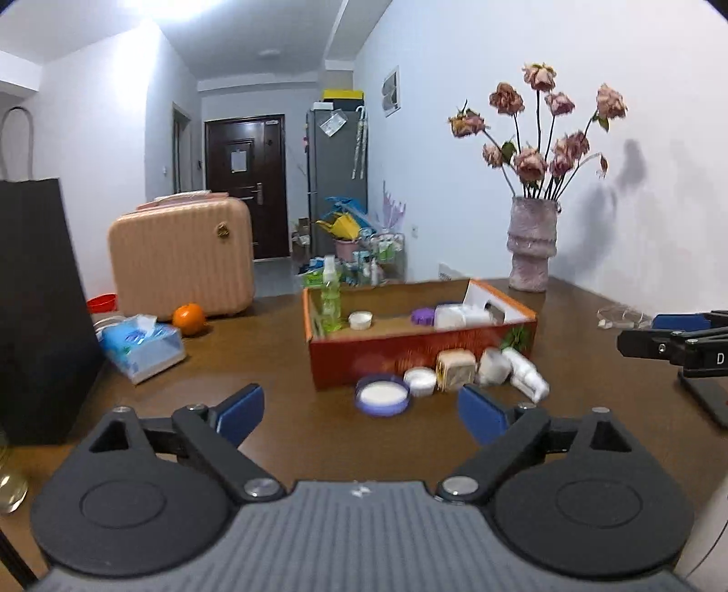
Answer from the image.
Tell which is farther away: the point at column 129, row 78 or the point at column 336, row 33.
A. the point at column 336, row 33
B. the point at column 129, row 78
A

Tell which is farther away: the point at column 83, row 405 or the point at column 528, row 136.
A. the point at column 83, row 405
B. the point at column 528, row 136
B

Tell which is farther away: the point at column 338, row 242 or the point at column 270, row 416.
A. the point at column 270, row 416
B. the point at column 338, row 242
B

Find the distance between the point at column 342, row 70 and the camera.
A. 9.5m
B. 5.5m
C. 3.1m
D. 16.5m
C

